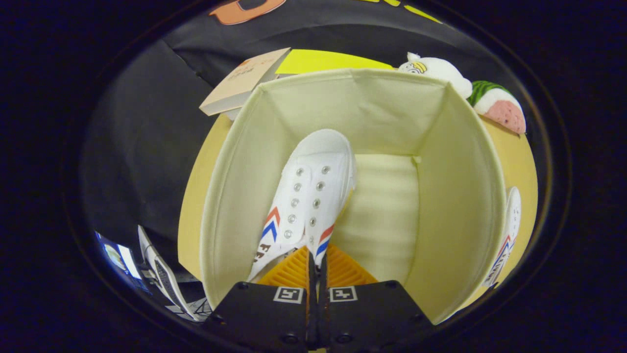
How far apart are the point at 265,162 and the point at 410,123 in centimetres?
17.8

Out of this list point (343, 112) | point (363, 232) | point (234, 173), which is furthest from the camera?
point (363, 232)

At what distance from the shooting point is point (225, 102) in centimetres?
22.4

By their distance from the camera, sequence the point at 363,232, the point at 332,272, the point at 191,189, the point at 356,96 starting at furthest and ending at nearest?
the point at 191,189
the point at 363,232
the point at 356,96
the point at 332,272

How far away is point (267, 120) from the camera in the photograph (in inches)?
5.99

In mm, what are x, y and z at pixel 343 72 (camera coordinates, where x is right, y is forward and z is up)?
(23, 109, 112)

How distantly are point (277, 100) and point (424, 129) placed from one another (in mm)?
182

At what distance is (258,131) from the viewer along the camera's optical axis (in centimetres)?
14.0

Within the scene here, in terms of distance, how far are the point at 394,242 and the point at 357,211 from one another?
77 millimetres

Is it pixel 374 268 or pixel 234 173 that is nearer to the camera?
pixel 234 173

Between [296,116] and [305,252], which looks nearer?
[305,252]

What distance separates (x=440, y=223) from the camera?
0.399ft

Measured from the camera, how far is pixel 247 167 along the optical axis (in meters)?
0.13

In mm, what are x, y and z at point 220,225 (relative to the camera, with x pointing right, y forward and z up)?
(-74, 98, -39)

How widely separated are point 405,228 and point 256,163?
21.3 centimetres

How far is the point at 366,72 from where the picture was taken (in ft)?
0.34

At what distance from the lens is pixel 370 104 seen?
14.4 cm

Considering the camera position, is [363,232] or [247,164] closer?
[247,164]

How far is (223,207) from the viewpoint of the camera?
103 mm

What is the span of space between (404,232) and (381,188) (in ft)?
0.27

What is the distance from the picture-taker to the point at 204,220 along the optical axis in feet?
0.28

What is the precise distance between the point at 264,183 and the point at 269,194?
1.8 cm

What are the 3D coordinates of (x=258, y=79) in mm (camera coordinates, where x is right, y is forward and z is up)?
(-113, 220, 218)
